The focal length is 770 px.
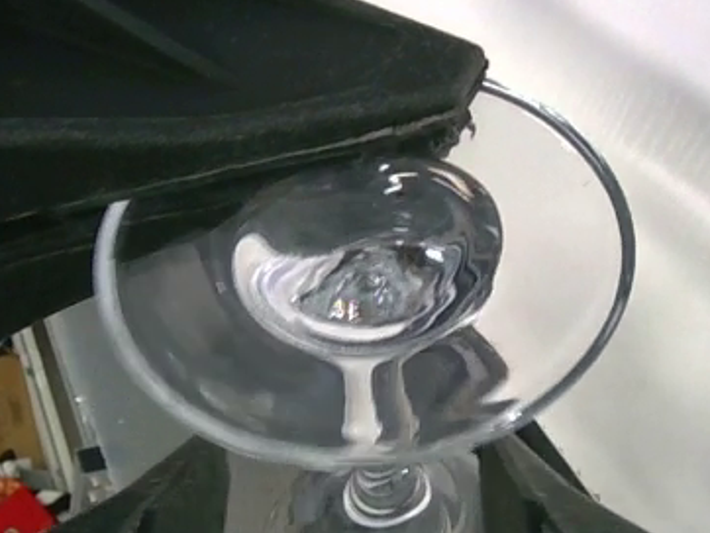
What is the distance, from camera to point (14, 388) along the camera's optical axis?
249.5 cm

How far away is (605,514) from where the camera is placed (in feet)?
0.308

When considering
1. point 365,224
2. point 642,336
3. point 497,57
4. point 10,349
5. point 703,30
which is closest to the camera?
point 365,224

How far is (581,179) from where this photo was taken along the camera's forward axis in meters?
0.115

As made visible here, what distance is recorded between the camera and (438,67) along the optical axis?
0.116m

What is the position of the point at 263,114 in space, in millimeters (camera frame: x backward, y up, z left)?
(-108, 20, 12)

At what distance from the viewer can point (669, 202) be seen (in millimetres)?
204

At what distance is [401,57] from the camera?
0.117 m

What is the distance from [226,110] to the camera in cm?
11.0

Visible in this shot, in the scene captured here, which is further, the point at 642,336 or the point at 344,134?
the point at 642,336

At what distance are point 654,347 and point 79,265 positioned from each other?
15.9 cm

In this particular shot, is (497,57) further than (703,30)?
Yes

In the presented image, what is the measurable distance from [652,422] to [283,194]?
0.481 ft

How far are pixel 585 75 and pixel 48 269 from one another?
6.63 inches

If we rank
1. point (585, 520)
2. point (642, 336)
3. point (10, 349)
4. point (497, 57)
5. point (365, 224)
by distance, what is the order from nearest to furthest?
point (585, 520), point (365, 224), point (642, 336), point (497, 57), point (10, 349)

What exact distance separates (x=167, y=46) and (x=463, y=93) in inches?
1.68

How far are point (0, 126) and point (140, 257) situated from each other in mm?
27

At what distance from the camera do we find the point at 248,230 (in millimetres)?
115

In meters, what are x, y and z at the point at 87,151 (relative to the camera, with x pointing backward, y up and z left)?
(-0.099, 0.014, 0.033)

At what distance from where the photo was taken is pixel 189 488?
0.117 meters

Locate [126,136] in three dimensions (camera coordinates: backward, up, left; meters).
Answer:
(-0.101, 0.016, 0.029)

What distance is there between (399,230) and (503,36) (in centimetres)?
16.5

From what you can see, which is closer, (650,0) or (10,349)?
(650,0)
